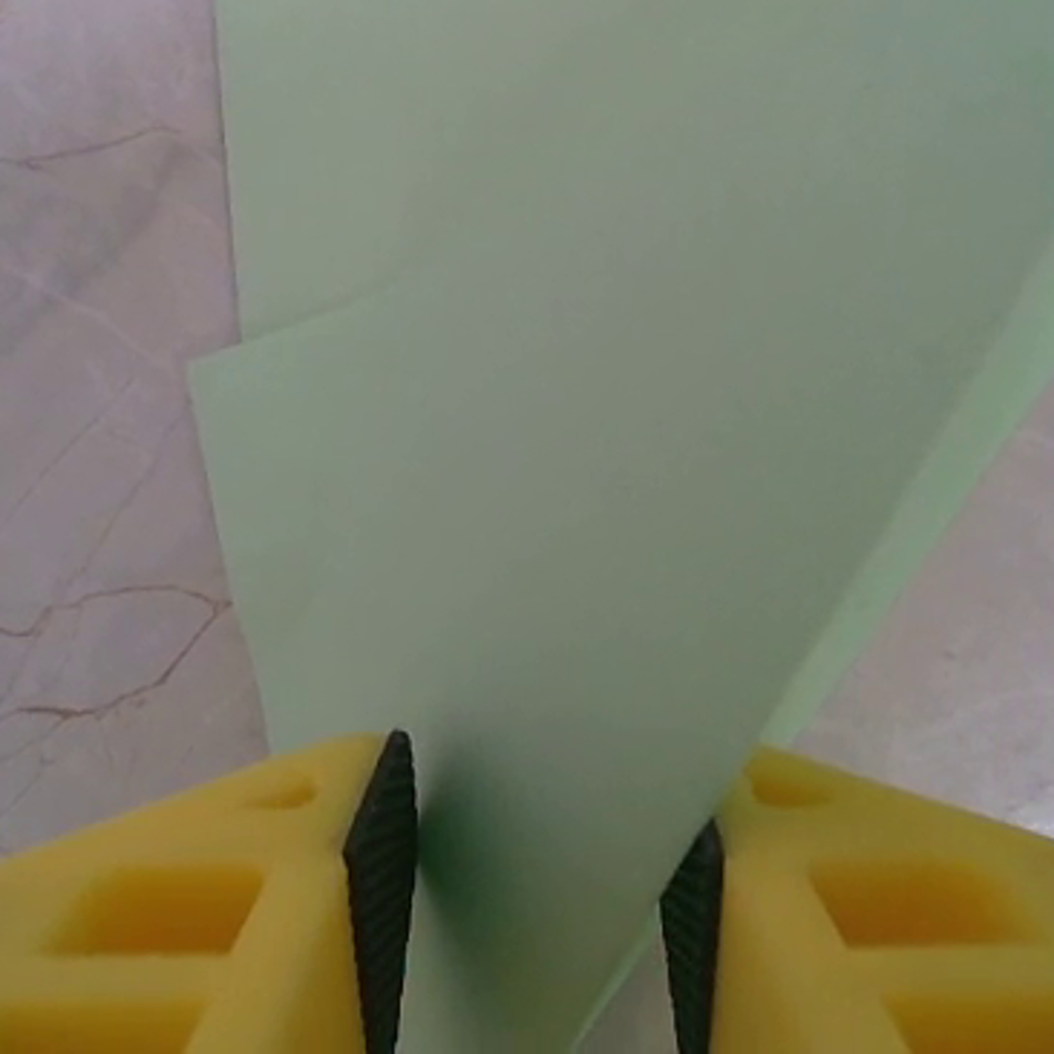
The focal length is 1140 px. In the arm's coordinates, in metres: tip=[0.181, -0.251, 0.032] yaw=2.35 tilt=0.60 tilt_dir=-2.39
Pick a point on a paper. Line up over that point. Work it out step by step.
Paper: pixel (695, 33)
Where the gripper would land: (529, 771)
Error right in the image ≈ 0.018 m
Error up in the image ≈ 0.074 m
Image right, in the arm's axes = (cos(yaw), sin(yaw)) = (cos(2.35), sin(2.35)) = (-0.703, 0.711)
Image up, in the arm's axes = (-sin(yaw), cos(yaw)) = (-0.711, -0.703)
Move = error right × image right + error up × image up = 0.018 × (-0.703, 0.711) + 0.074 × (-0.711, -0.703) = (-0.065, -0.039) m
Target = tip + move = (0.181, -0.251) + (-0.065, -0.039) = (0.116, -0.290) m
Distance to move = √((-0.065)² + (-0.039)²) = 0.076 m
Lined up before moving (within 0.02 m)? 0.076 ≥ 0.02, so no
